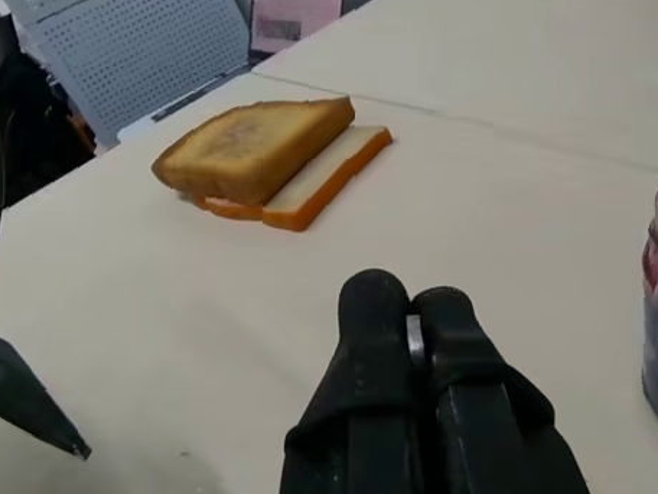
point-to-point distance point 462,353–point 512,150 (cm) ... 28.5
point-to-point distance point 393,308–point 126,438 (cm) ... 21.1
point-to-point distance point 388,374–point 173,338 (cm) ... 25.1
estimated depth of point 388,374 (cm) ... 7.1
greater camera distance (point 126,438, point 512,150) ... point 512,150
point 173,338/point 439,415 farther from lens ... point 173,338
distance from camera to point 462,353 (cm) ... 7.6
